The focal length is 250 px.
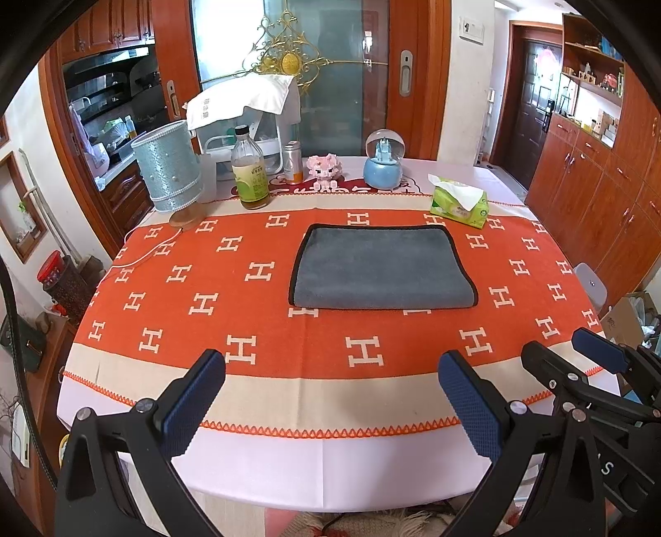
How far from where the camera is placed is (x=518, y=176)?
2.31m

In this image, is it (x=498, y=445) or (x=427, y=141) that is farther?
(x=427, y=141)

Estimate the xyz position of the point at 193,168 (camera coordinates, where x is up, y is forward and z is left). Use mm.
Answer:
(246, 467, 300)

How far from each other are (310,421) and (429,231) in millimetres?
398

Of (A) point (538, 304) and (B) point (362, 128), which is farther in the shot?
(B) point (362, 128)

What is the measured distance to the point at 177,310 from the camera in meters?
0.39

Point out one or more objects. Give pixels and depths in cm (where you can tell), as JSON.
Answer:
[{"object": "orange H-pattern tablecloth", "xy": [207, 298], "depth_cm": 40.2}, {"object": "green tissue pack", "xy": [459, 203], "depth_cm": 47.4}, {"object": "table", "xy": [331, 475], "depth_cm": 23.0}, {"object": "grey towel", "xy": [382, 267], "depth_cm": 42.4}, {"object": "glass bottle", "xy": [249, 174]}, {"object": "small can", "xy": [293, 162], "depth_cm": 60.5}]

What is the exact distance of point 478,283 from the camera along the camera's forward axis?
1.328 ft

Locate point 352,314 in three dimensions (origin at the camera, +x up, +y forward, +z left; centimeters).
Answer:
(-5.2, 37.6, -3.5)

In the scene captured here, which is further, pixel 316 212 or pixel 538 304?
pixel 316 212

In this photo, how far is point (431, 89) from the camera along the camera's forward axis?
585 millimetres

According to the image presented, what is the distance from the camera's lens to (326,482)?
0.22m

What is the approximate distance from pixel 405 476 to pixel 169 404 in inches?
11.17

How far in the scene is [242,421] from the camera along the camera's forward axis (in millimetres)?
272

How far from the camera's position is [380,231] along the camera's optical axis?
1.591 ft

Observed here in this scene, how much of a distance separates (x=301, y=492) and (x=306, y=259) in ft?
1.17

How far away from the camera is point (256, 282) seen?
0.42m

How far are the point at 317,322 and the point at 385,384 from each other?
133 millimetres
